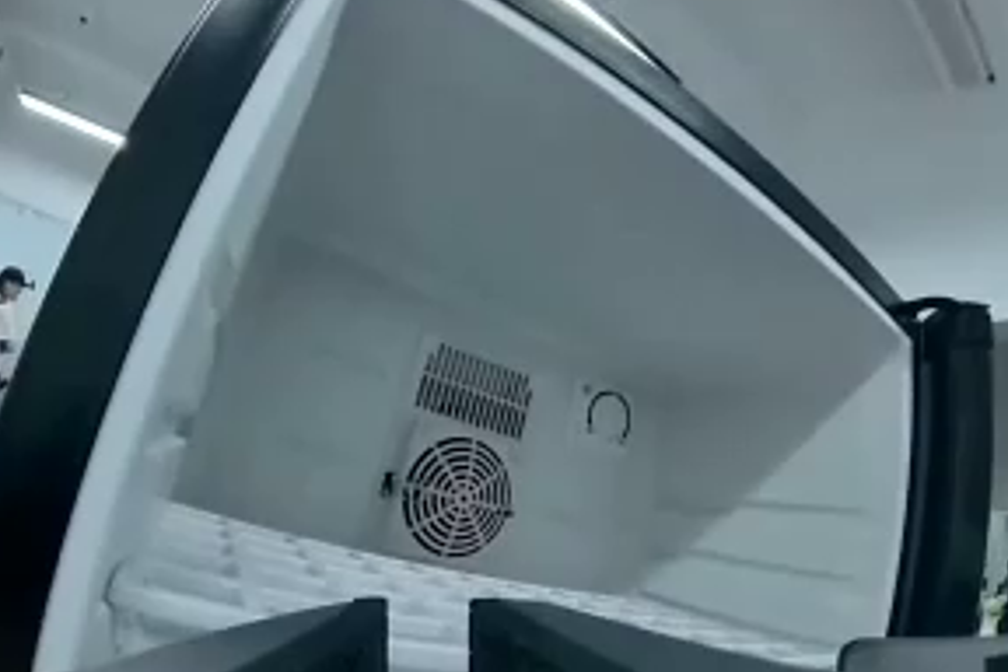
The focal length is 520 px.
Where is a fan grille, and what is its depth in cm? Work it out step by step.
Position in the image: (460, 505)
Edge pixels: (458, 439), (458, 558)
Size in pixels = 558 - 439 = 119 px
Actual size ≈ 7.9 cm
Depth = focal length × actual size / size in pixels = 520 × 7.9 / 119 = 34.5 cm
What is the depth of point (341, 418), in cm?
31.3
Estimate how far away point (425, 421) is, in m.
0.34
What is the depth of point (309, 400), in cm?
30.6
